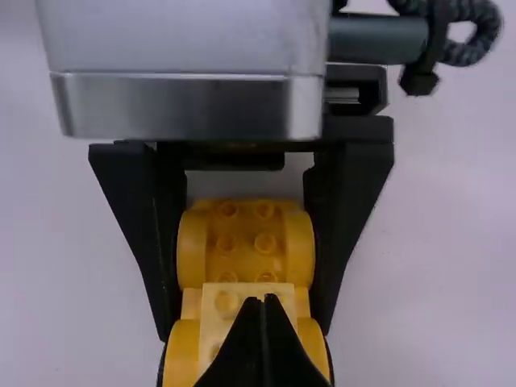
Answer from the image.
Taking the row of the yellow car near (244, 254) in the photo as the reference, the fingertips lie below it.
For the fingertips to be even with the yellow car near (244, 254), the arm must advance 3.2 cm.
